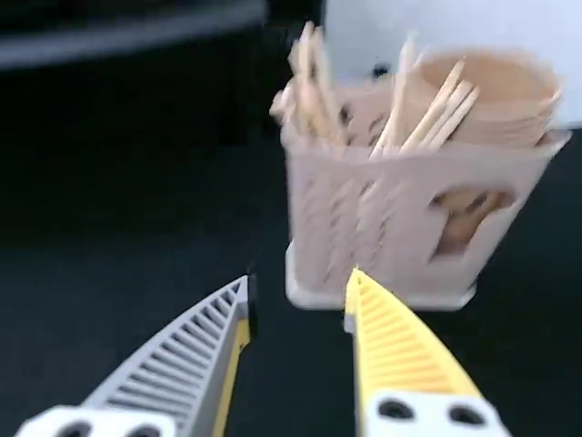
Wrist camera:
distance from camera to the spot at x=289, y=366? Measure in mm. around 282 mm
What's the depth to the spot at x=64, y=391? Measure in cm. around 27.3 cm
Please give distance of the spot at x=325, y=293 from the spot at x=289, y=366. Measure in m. around 0.062 m
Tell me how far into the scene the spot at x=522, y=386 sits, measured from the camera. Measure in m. around 0.270 m
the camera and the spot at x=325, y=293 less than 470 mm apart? yes
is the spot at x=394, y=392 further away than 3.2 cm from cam yes
